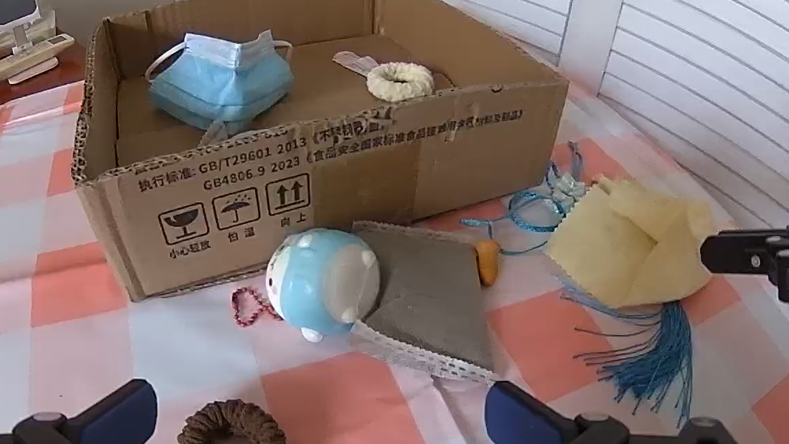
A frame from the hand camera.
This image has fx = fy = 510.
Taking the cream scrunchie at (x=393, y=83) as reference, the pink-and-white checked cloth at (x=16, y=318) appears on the left side in the photo.
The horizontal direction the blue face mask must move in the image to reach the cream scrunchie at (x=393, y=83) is right.
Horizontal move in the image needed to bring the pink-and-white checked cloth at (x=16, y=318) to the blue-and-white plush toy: right.
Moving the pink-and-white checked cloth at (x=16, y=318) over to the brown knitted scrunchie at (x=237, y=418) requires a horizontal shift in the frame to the right.
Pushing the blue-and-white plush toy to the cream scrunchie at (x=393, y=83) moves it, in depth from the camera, farther
